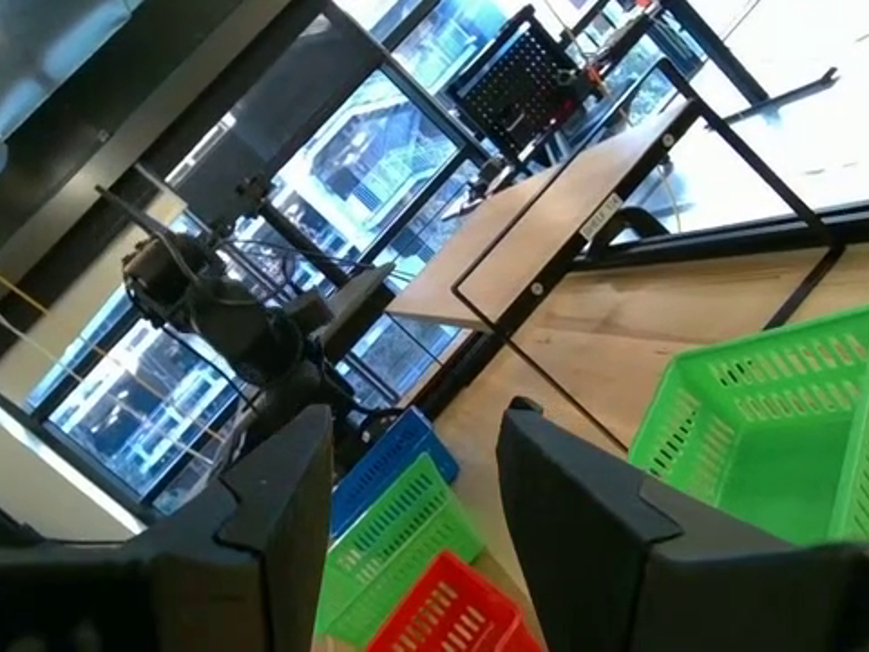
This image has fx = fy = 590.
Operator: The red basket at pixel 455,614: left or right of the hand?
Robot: right
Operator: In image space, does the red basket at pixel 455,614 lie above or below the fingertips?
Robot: below
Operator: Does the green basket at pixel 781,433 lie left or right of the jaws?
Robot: right
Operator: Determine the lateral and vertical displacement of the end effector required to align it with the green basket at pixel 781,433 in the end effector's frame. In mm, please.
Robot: right: 219 millimeters and down: 113 millimeters
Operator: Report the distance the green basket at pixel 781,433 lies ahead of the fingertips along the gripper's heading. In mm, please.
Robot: 186 millimeters
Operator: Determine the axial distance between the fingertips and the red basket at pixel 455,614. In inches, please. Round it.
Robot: 8 inches
